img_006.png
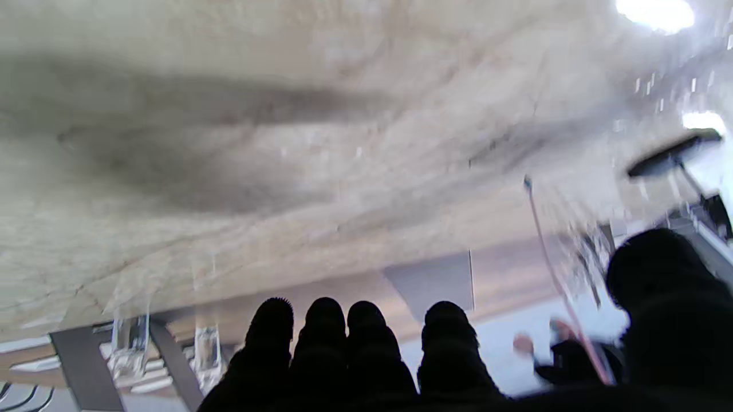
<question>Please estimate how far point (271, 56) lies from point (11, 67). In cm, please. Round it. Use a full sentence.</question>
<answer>Point (11, 67) lies at a distance from point (271, 56) of about 9 cm.</answer>
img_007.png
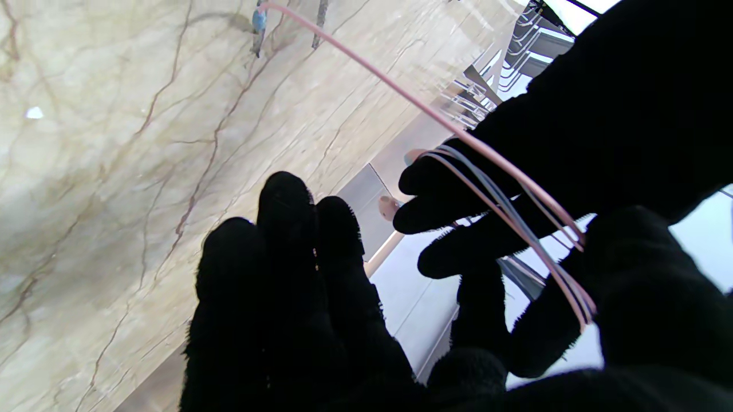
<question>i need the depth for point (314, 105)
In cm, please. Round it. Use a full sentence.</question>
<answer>The depth of point (314, 105) is 28 cm.</answer>
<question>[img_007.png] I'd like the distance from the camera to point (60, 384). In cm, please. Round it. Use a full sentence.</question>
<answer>The distance from the camera to point (60, 384) is 24 cm.</answer>
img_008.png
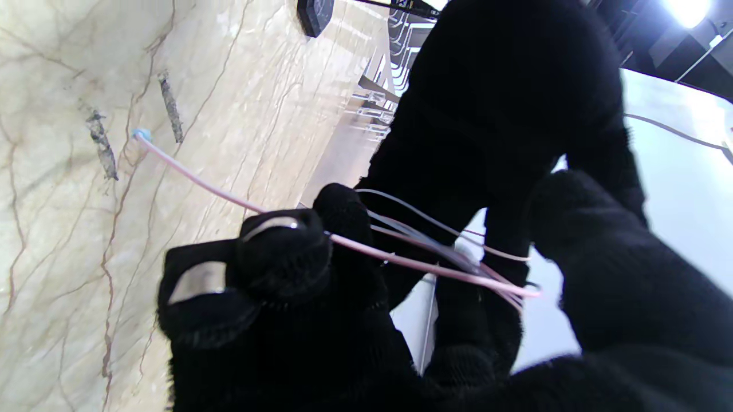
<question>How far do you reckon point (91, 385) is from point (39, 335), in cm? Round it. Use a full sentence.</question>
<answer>The distance of point (91, 385) from point (39, 335) is about 7 cm.</answer>
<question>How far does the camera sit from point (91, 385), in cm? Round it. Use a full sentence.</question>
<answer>As far as I can tell, point (91, 385) is 21 cm from the camera.</answer>
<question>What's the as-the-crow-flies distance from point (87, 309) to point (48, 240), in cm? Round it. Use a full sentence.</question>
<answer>The Euclidean distance from point (87, 309) to point (48, 240) measures 6 cm.</answer>
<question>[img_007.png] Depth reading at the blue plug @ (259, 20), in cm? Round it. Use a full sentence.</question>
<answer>Relative to the camera, the blue plug @ (259, 20) sits at a depth of 18 cm.</answer>
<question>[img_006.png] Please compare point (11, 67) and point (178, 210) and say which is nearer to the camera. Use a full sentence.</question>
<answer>Between point (11, 67) and point (178, 210), the one closer to the camera is point (11, 67).</answer>
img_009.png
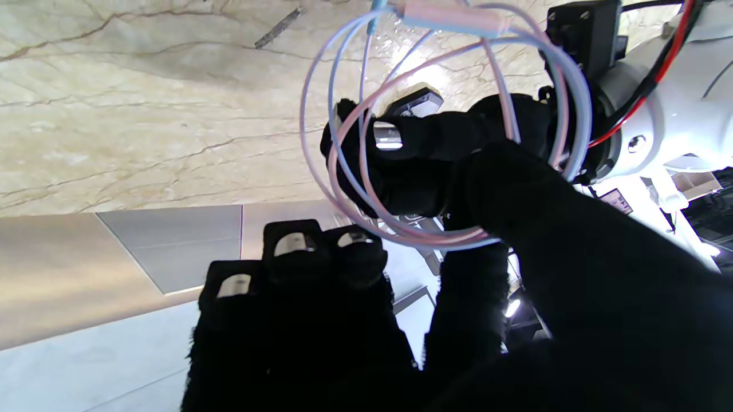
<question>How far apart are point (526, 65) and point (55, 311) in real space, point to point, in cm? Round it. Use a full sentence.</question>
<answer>Going straight from point (526, 65) to point (55, 311) covers 70 cm.</answer>
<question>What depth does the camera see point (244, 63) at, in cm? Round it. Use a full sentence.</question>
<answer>The estimated depth of point (244, 63) from the camera is 27 cm.</answer>
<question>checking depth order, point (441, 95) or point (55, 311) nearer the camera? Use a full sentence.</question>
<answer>When point (441, 95) and point (55, 311) are compared by distance to the camera, the closer is point (55, 311).</answer>
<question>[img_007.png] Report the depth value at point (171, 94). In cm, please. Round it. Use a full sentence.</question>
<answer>The estimated depth of point (171, 94) from the camera is 16 cm.</answer>
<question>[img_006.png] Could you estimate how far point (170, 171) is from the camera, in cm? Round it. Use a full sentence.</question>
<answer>The camera is separated from point (170, 171) by 18 cm.</answer>
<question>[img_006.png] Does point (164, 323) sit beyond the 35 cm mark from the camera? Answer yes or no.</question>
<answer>yes</answer>
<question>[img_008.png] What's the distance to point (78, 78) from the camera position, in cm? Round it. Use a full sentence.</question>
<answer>Along the camera's viewing axis, point (78, 78) is 15 cm out.</answer>
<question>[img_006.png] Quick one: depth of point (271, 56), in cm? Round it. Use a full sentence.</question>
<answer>In camera coordinates, point (271, 56) has a depth of 13 cm.</answer>
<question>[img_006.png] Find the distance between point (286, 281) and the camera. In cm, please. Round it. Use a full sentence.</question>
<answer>The distance from the camera to point (286, 281) comes out to 46 cm.</answer>
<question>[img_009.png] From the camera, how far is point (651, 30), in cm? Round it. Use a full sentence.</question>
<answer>Looking through the camera, point (651, 30) is about 55 cm away.</answer>
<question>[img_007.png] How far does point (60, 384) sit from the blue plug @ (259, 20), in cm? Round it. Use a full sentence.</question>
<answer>Measured point to point, the blue plug @ (259, 20) and point (60, 384) are 31 cm apart.</answer>
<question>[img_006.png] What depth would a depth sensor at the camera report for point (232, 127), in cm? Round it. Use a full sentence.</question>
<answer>Point (232, 127) appears at a camera distance of 16 cm.</answer>
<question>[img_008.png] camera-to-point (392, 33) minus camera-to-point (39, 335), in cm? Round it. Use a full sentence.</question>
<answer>Relative to the camera, point (392, 33) is deeper than point (39, 335) by 90 cm.</answer>
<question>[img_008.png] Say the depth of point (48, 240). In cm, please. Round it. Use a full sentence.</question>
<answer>Measured from the camera, point (48, 240) is 16 cm away.</answer>
